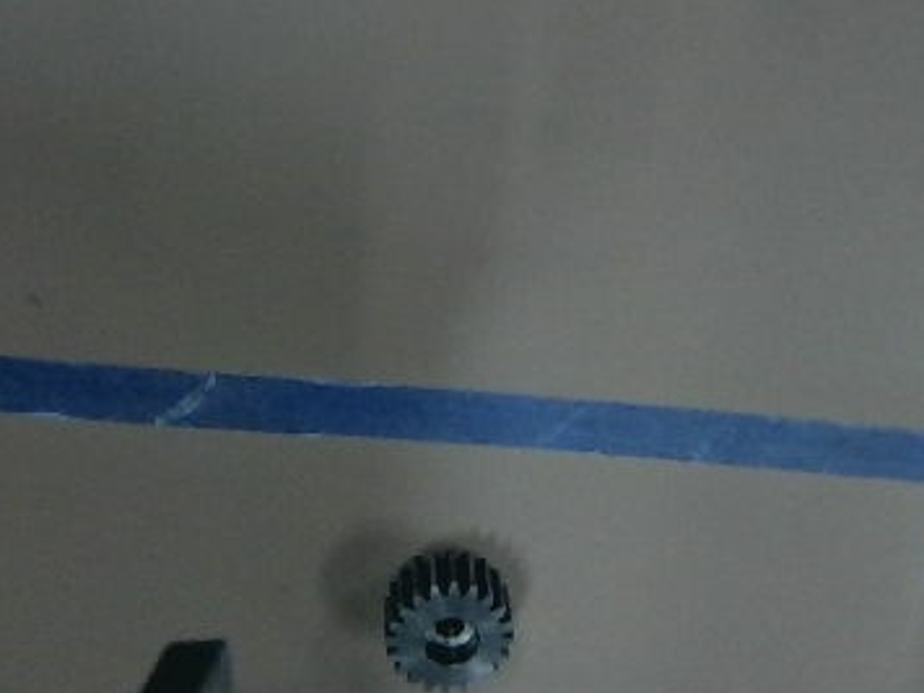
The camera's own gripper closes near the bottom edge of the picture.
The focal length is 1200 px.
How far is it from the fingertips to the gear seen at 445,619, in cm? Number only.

4.9

